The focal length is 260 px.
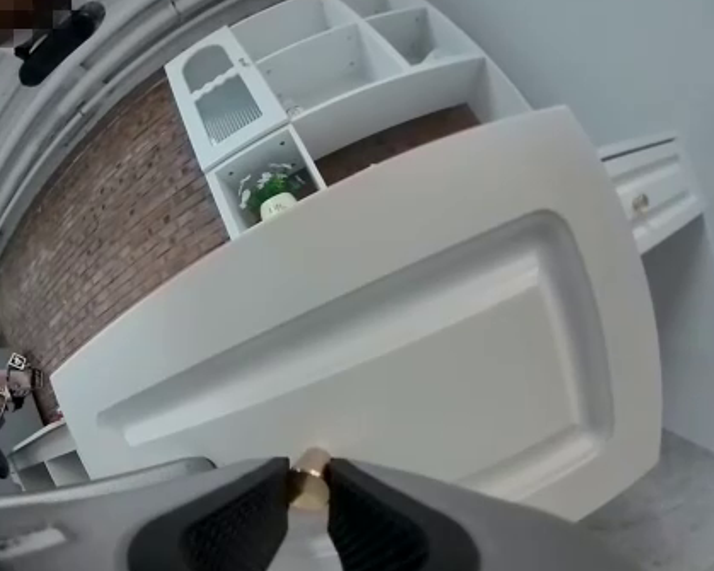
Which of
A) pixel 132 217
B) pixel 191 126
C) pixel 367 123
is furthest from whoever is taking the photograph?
pixel 132 217

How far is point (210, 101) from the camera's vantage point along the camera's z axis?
706 mm

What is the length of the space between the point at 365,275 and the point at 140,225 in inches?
55.65

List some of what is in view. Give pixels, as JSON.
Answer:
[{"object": "small brass knob", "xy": [307, 474]}]

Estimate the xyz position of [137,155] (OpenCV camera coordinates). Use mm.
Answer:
(-1133, -761, 1041)

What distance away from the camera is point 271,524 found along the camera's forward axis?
0.225 feet

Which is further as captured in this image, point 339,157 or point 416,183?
point 339,157

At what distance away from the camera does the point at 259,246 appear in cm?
10.5

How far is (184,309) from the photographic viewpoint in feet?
0.33

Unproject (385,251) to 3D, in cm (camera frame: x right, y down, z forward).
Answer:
(1.2, -1.4, 10.8)

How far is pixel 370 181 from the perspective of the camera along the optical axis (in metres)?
0.11

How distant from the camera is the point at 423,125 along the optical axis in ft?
3.38

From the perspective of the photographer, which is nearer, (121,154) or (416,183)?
(416,183)

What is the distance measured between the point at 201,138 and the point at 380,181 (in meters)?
0.87

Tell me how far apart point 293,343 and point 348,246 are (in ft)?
0.16

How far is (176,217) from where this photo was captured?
3.295 feet

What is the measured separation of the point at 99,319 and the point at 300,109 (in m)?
1.41

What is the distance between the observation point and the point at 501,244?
0.11 metres
